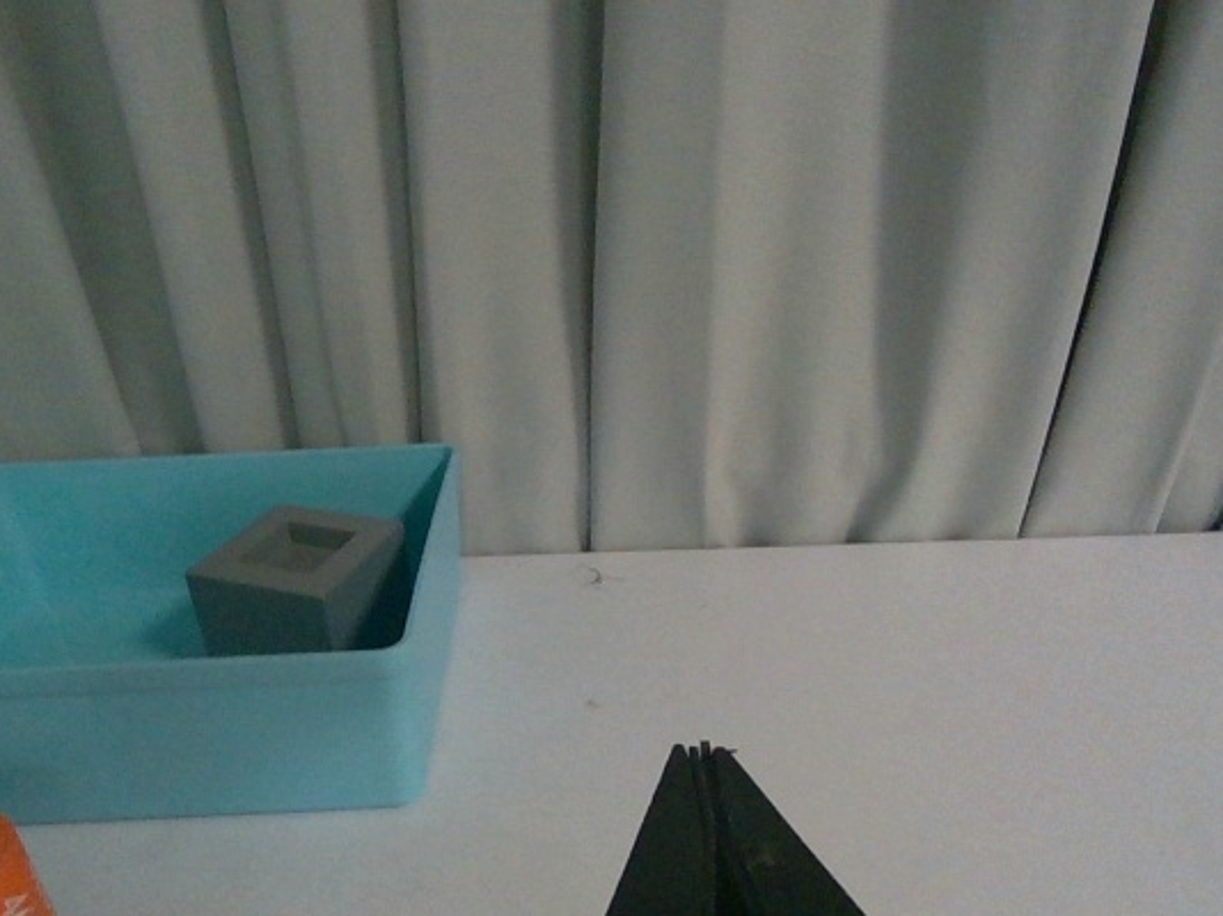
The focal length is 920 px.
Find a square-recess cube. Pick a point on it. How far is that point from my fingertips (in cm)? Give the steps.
Where the fingertips would meet: pixel (662, 765), depth: about 10.0 cm
Square-recess cube: pixel (296, 585), depth: about 48.6 cm
Ahead = object depth - fingertip depth = 48.6 - 10.0 = 38.6 cm
Right of the fingertips: about -16.5 cm
Down from the fingertips: about -0.9 cm
Total distance = sqrt(ahead^2 + right^2 + down^2) = sqrt(38.6^2 + (-16.5)^2 + (-0.9)^2) = 42.0 cm
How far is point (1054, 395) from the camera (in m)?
0.61
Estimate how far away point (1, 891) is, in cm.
33.1
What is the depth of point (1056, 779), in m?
0.47
